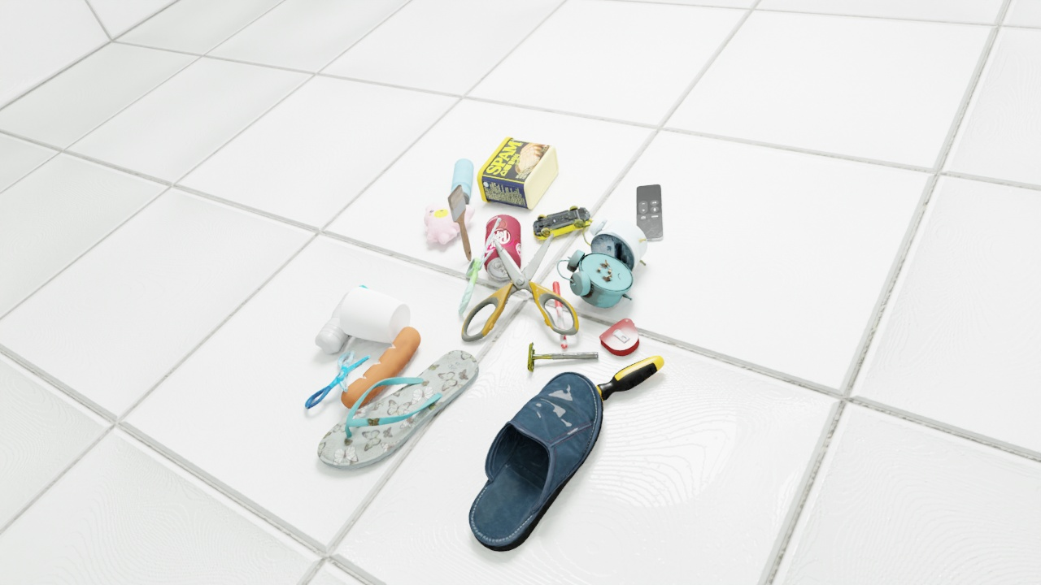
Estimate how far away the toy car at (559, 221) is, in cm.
131.9
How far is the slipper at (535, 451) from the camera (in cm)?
96.3
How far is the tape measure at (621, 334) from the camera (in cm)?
111.2
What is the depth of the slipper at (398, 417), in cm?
109.1
